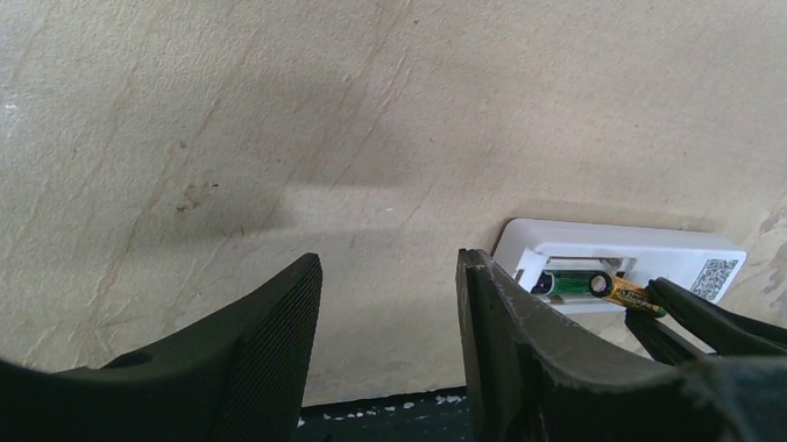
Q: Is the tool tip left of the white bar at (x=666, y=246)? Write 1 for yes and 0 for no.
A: 1
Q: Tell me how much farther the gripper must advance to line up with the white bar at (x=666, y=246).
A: 0.044 meters
